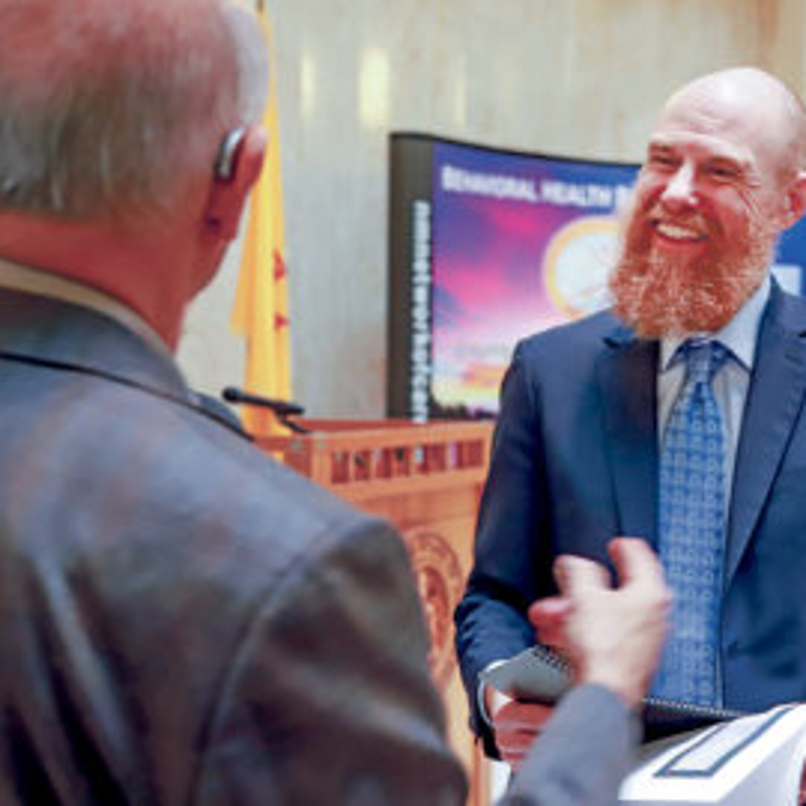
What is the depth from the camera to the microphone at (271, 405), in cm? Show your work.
Opposite edges: (221, 391), (308, 430)
Real span across the view ≈ 19.4 cm
Span in the image = √((308 - 221)² + (430 - 391)²) = 95 px
Focal length ≈ 1390 px
Distance = focal length · real span / span in the image = 1390 · 19.4 / 95 = 283.9 cm
